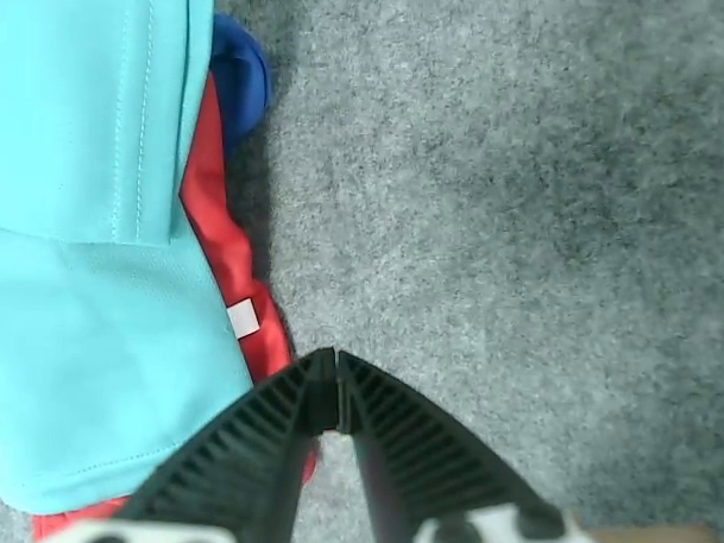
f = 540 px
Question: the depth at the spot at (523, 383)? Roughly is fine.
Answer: about 20cm

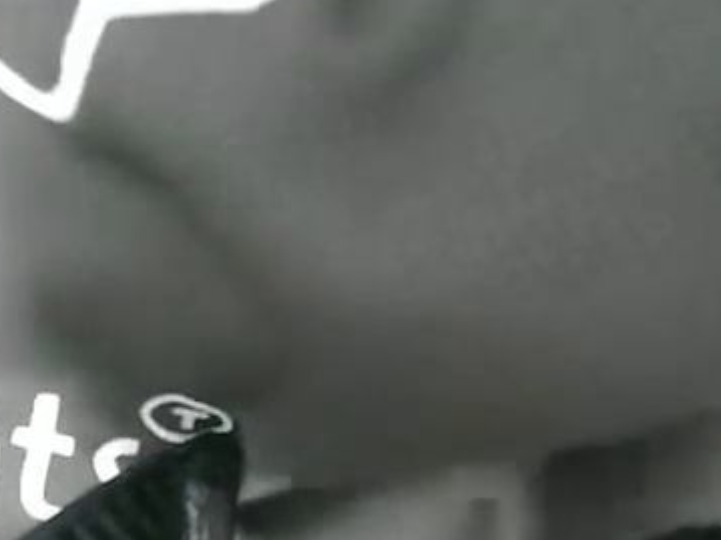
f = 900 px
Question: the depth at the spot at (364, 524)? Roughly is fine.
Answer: about 12cm

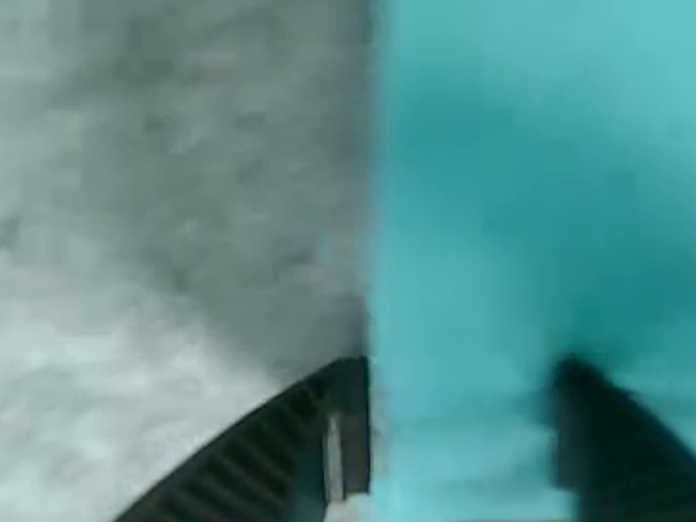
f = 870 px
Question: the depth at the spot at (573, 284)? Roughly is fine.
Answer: about 11cm

